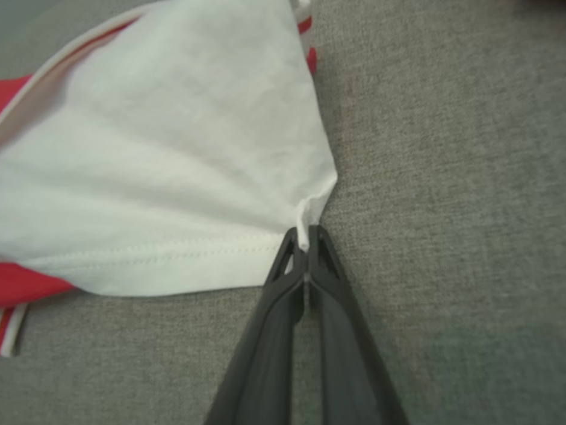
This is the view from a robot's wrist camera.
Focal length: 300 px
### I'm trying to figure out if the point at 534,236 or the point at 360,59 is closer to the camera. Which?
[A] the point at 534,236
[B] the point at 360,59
[A]

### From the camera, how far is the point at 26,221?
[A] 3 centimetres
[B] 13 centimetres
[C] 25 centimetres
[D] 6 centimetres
[B]

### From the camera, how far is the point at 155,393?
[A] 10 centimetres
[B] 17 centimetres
[A]

